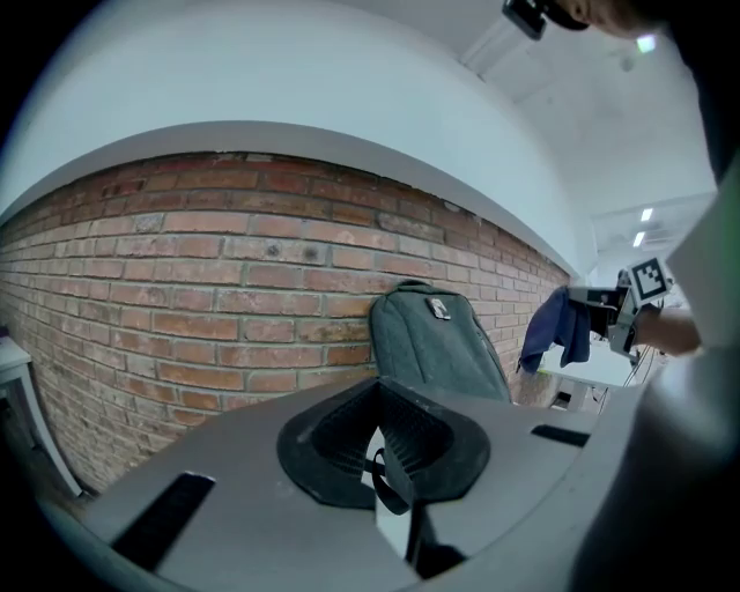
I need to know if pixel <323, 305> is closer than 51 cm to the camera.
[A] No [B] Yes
B
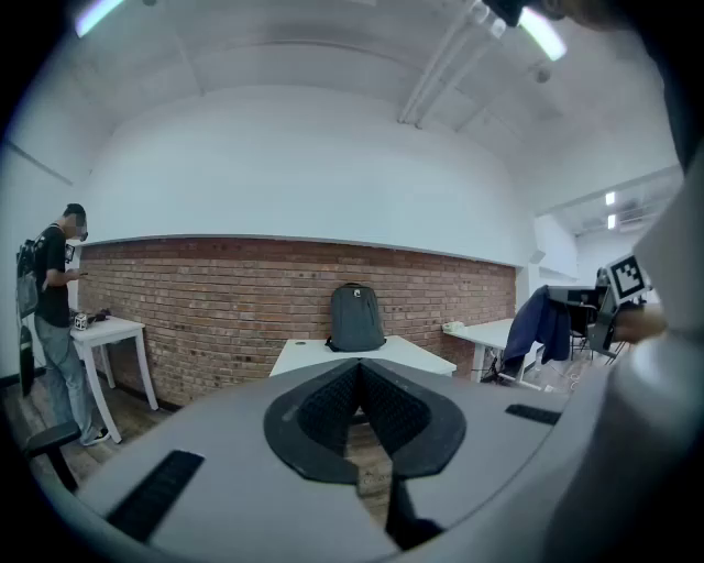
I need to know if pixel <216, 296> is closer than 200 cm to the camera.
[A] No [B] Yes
B
